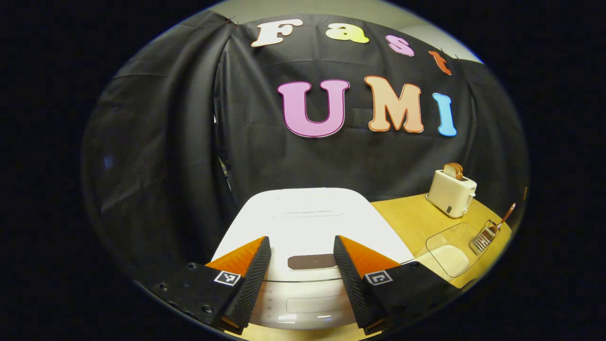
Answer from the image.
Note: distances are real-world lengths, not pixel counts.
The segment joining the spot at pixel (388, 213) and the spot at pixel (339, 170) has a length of 11.9 inches.
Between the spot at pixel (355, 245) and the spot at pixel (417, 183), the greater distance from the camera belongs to the spot at pixel (417, 183).
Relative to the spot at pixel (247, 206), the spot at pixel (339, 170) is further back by 16.0 inches.
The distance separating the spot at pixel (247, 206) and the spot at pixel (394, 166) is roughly 26.5 inches.
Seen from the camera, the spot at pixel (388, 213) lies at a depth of 19.9 inches.
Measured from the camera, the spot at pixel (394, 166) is 25.1 inches away.
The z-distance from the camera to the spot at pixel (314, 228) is 7.8 inches.
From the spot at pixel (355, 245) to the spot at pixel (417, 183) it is 30.5 inches.
